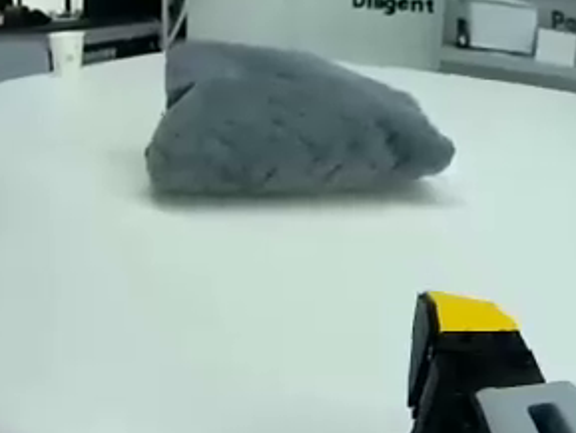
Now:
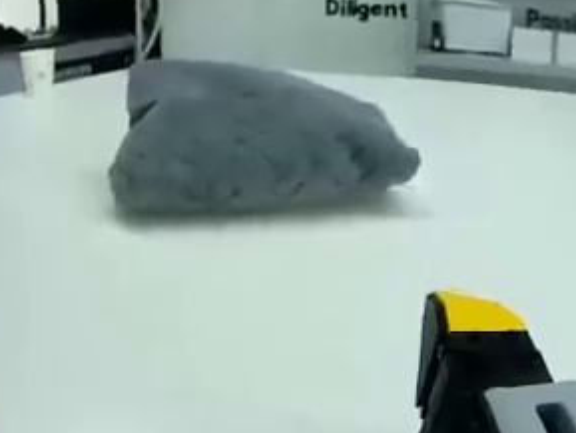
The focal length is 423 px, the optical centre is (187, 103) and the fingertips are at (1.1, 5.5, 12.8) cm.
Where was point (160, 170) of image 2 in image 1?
[197, 149]
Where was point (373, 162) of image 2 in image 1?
[407, 150]
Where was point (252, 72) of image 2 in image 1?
[286, 56]
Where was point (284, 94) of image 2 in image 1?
[319, 78]
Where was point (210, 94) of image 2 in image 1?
[246, 76]
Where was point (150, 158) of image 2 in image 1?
[187, 137]
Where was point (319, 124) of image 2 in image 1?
[357, 109]
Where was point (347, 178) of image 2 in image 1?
[382, 164]
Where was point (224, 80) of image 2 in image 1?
[259, 63]
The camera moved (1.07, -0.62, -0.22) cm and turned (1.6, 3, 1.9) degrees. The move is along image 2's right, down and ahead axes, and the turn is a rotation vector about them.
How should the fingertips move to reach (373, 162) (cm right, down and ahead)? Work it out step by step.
Same point in image 1: (407, 150)
Lens distortion: too large to triangulate
Depth ~ 27.2 cm
Right of the camera ~ 12.9 cm
Down from the camera ~ 4.1 cm
From the fingertips = (right, down, depth) - fingertips = (12.9, 4.1, 27.2) - (1.1, 5.5, 12.8) = (11.8, -1.4, 14.4) cm
Between the fingers? no
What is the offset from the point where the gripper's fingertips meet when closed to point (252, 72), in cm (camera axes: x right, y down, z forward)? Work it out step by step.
Same point in image 1: (286, 56)
Lens distortion: too large to triangulate
Depth ~ 33.6 cm
Right of the camera = (x - centre x) * depth / focal length = (252 - 187) * 33.6 / 423 = 5.2 cm
Down from the camera = (y - centre y) * depth / focal length = (72 - 103) * 33.6 / 423 = -2.5 cm
From the fingertips = (right, down, depth) - fingertips = (5.2, -2.5, 33.6) - (1.1, 5.5, 12.8) = (4.1, -8.0, 20.8) cm
Between the fingers? no
